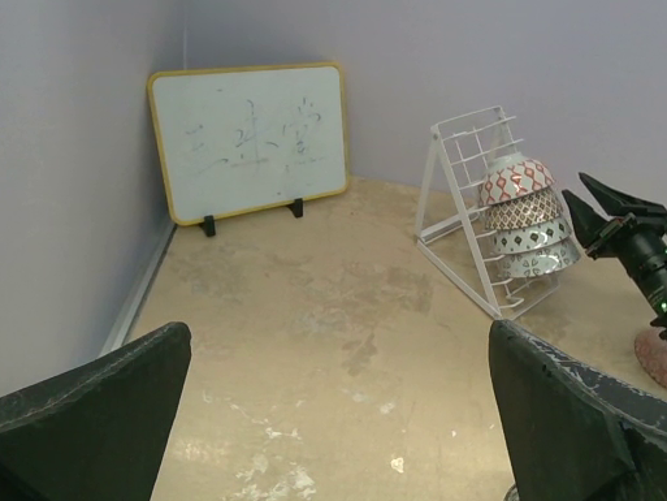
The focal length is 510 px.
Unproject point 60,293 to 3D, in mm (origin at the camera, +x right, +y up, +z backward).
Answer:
(-280, -44, -535)

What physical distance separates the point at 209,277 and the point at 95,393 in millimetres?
634

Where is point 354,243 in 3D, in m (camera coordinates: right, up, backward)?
(0.034, 0.011, -0.811)

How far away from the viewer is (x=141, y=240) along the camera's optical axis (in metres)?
0.744

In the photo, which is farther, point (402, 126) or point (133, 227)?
point (402, 126)

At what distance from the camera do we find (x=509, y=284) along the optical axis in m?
0.804

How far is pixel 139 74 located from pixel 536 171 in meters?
0.534

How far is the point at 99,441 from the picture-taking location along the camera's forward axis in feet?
0.326

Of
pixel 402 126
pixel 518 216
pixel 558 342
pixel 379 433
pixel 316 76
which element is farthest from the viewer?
pixel 402 126

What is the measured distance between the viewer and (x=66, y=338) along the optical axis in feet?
1.853

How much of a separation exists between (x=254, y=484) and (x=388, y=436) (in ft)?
0.532

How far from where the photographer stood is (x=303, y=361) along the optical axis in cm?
65.0

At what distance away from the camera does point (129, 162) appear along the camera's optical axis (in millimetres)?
654

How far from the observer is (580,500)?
3.37 inches

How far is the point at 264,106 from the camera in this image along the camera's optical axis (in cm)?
75.9

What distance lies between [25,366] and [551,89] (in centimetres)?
80.0

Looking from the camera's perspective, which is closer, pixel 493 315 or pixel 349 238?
pixel 493 315

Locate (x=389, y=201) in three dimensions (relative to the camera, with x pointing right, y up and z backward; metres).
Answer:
(0.101, 0.088, -0.901)

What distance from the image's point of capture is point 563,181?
0.913m

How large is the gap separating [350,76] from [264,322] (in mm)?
415

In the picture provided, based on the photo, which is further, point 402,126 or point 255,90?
point 402,126

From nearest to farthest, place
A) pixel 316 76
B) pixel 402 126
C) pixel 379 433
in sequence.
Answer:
pixel 379 433 → pixel 316 76 → pixel 402 126

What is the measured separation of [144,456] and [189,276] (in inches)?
24.21
